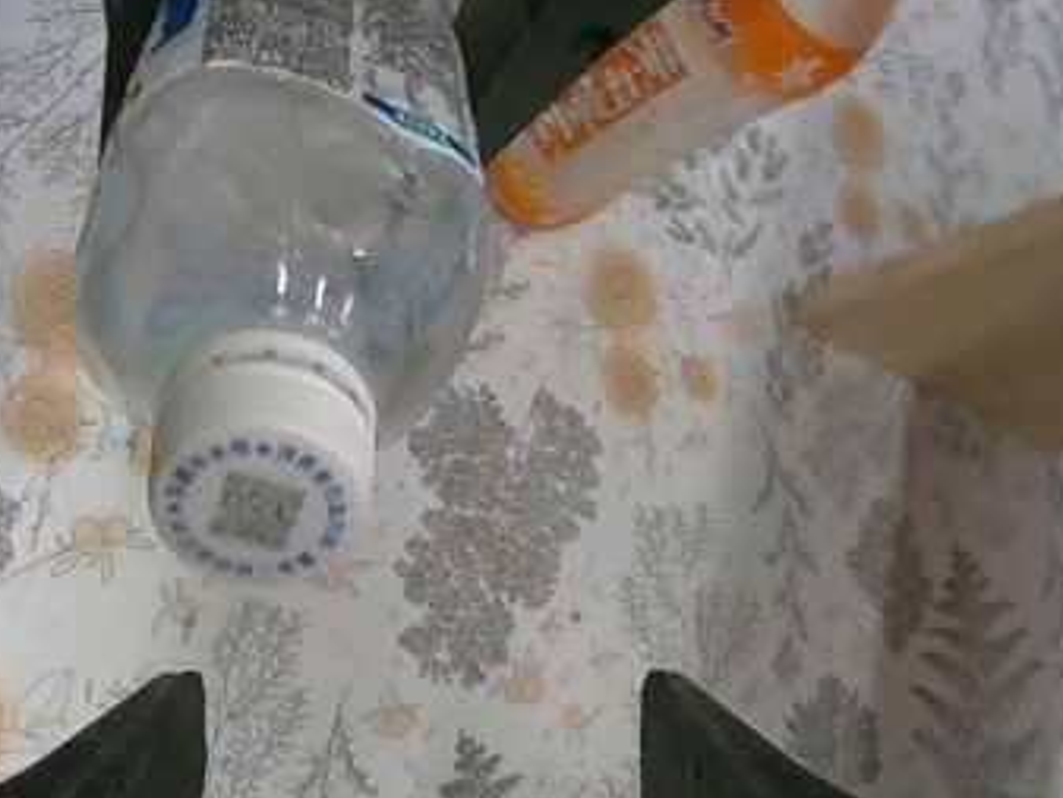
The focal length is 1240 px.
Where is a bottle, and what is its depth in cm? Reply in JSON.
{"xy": [796, 7], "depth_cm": 35.8}
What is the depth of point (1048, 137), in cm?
69.6
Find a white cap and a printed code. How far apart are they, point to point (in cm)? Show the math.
White cap: at (263, 417), depth: about 15.3 cm
Printed code: at (257, 512), depth: about 16.0 cm
Difference in the image plane: about 1.2 cm
Depth difference = 16.0 - 15.3 = 0.7 cm
Total distance = sqrt(difference in the image plane^2 + depth difference^2) = sqrt(1.2^2 + 0.7^2) = 1.4 cm
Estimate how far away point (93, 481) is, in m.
0.43
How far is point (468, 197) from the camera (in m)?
0.20
